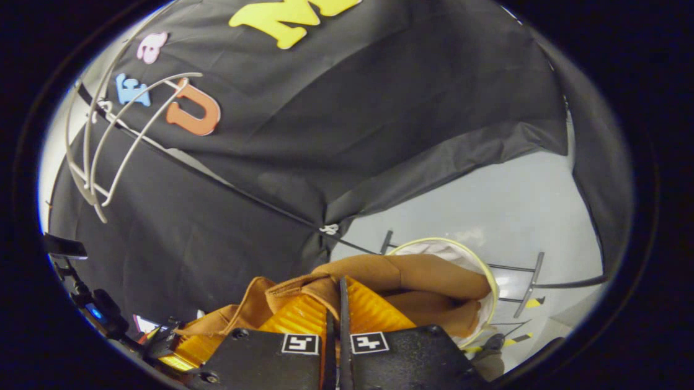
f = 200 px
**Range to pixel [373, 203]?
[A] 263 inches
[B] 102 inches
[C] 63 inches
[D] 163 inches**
C

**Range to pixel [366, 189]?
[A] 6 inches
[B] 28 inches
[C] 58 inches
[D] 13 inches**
C

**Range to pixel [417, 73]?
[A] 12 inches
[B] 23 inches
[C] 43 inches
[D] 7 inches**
B

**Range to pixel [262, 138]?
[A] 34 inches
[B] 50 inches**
A

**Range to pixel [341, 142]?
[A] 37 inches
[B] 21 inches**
A

